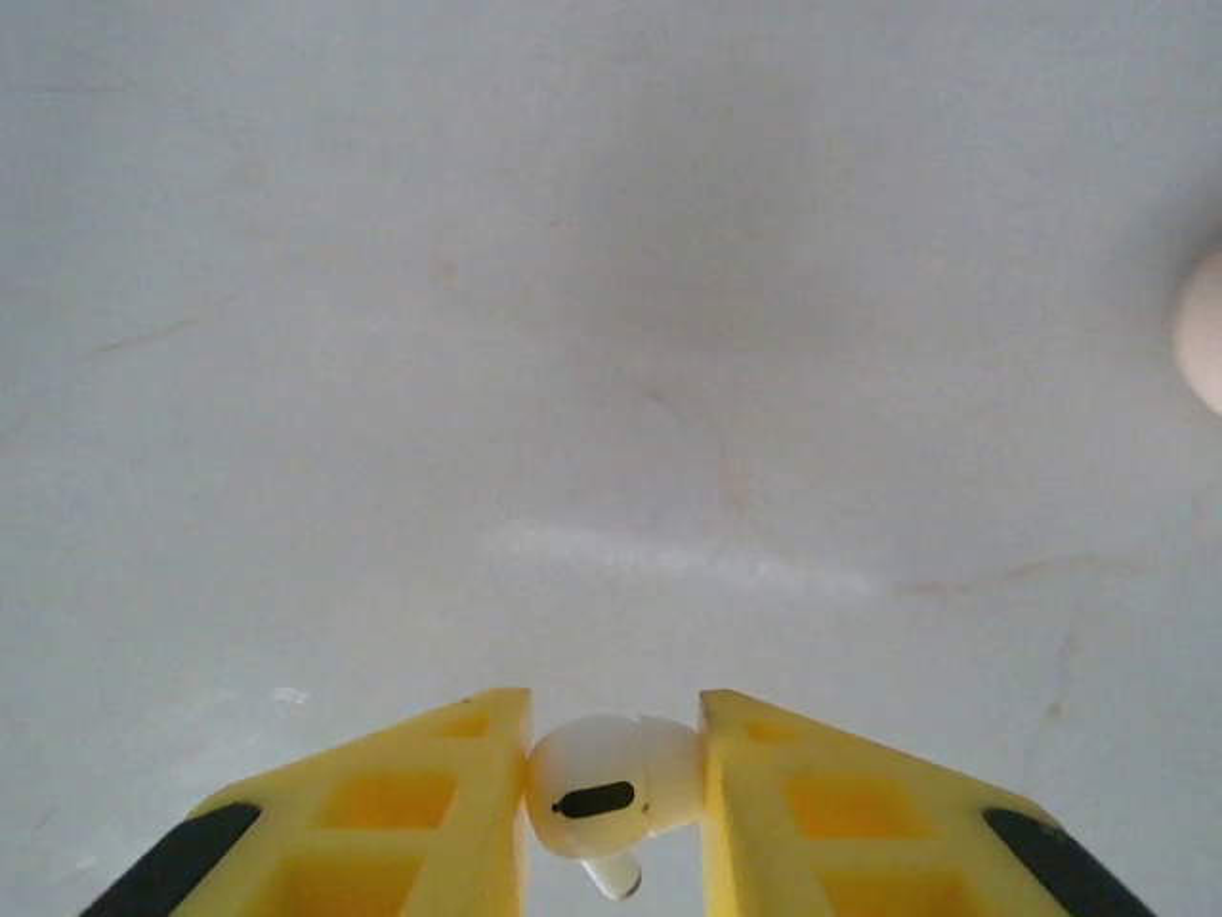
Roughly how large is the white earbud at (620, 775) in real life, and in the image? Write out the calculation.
Real size ≈ 1.9 cm
Endpoints: (555, 853), (667, 720)
Apparent size = √((667 - 555)² + (853 - 720)²) = 174 px
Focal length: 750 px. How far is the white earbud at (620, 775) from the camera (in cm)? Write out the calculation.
Distance from the camera = focal length × real size / apparent size = 750 × 1.9 / 174 = 8.2 cm
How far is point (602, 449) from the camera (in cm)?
14.6
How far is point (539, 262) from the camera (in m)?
0.134
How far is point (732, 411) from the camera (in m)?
0.140
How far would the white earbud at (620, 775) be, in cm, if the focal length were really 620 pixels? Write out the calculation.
Distance from the camera = focal length × real size / apparent size = 620 × 1.9 / 174 = 6.8 cm
